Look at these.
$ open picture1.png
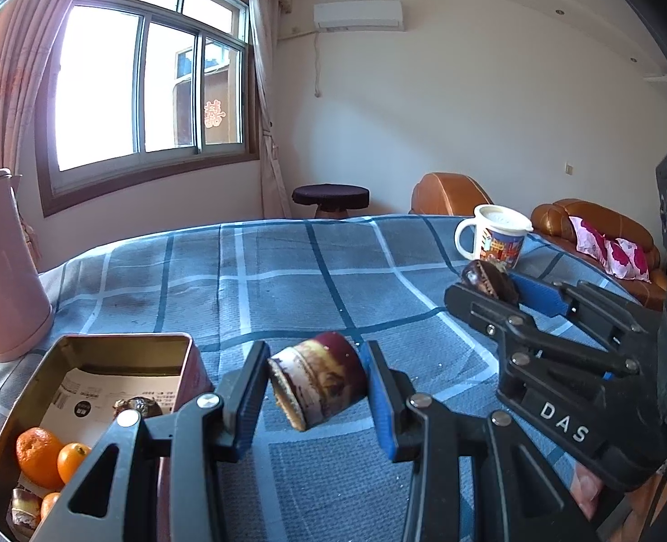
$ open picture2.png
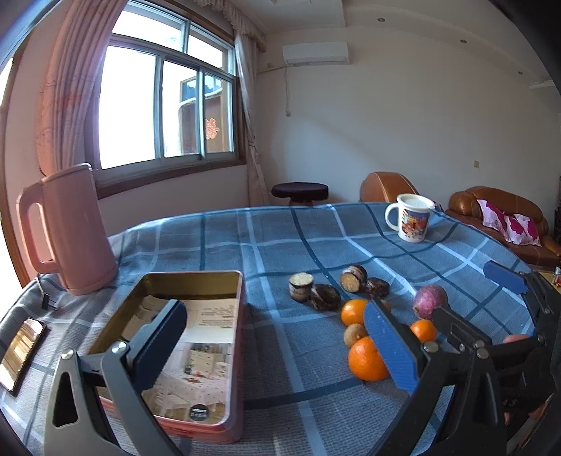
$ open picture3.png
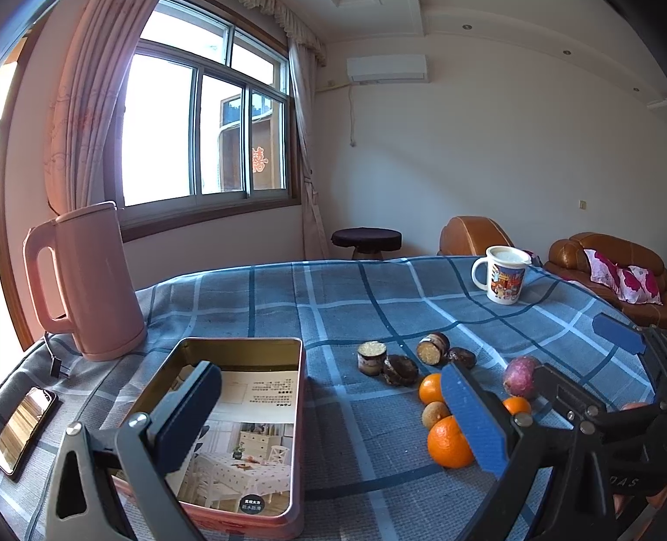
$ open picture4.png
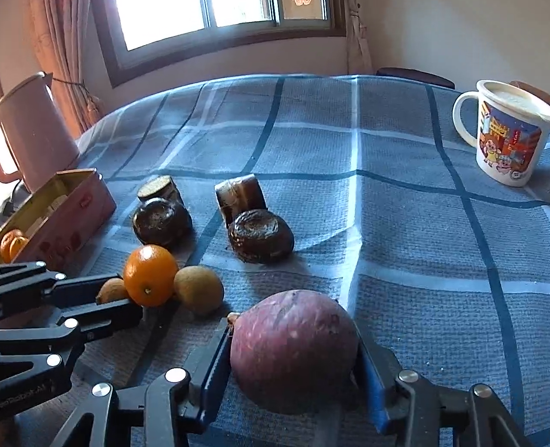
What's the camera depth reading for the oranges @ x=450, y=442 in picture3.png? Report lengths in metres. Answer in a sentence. The camera is 0.151 m from the oranges @ x=450, y=442 in picture3.png.
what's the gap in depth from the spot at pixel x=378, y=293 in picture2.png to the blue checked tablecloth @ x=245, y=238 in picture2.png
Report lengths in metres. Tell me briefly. 0.176 m behind.
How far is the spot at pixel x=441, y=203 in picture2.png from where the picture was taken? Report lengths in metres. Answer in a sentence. I'd estimate 2.050 m.
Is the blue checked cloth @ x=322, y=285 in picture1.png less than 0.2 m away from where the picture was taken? Nope
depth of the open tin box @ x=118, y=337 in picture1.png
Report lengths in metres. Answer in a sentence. The open tin box @ x=118, y=337 in picture1.png sits about 0.162 m away.
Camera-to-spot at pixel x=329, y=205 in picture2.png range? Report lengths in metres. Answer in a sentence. It's about 0.532 m away.
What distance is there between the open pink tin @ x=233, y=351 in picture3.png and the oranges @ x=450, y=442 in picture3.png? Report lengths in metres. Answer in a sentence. It's about 0.241 m.
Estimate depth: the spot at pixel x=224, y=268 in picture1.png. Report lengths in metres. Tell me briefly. Looks like 0.340 m.
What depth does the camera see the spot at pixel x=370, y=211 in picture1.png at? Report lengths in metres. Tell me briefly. Estimated at 2.523 m.
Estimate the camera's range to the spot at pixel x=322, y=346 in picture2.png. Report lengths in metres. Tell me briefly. Maybe 0.206 m.
